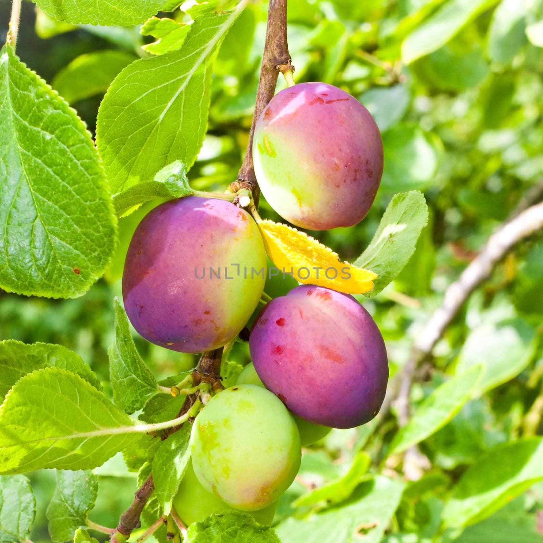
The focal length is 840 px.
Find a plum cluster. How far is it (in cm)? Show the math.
Position in the image: (292, 331)
Endpoints: (236, 506), (304, 83)
Apparent size = √((304 - 236)² + (506 - 83)²) = 428 px
Real size ≈ 12.0 cm
Distance from the camera = focal length × real size / apparent size = 840 × 12.0 / 428 = 23.6 cm
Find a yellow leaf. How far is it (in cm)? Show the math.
Position in the image: (312, 260)
Endpoints: (259, 227), (371, 289)
Apparent size = √((371 - 259)² + (289 - 227)²) = 128 px
Real size ≈ 3.6 cm
Distance from the camera = focal length × real size / apparent size = 840 × 3.6 / 128 = 23.6 cm
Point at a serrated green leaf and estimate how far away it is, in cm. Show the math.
Position in the image: (160, 107)
Endpoints: (110, 182), (240, 4)
Apparent size = √((240 - 110)² + (182 - 4)²) = 220 px
Real size ≈ 7.0 cm
Distance from the camera = focal length × real size / apparent size = 840 × 7.0 / 220 = 26.7 cm
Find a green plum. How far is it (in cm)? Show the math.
Position in the image: (246, 447)
Endpoints: (237, 385), (255, 510)
Apparent size = √((255 - 237)² + (510 - 385)²) = 126 px
Real size ≈ 3.5 cm
Distance from the camera = focal length × real size / apparent size = 840 × 3.5 / 126 = 23.3 cm
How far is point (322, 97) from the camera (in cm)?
24.1
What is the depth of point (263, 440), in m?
0.229
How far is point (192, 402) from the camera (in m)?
0.251
